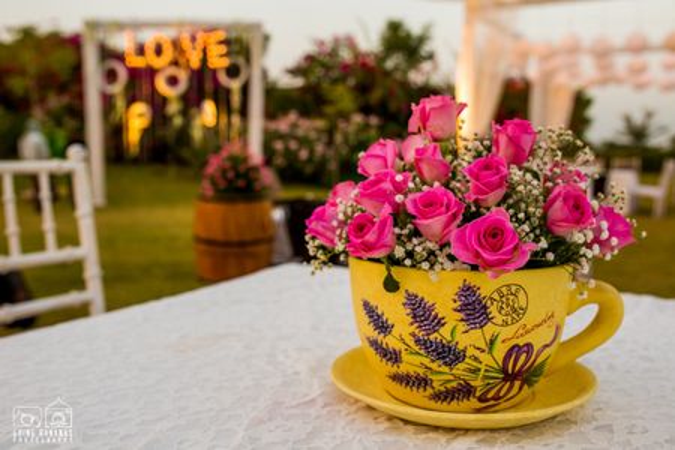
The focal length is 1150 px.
The camera is separated from the potted plant located at x=471, y=258 by 0.803 metres.
In camera coordinates, the spot at x=437, y=341 has a depth of 0.849 metres.
Seen from the camera, the large ceramic teacup lies at a depth of 0.842 metres.
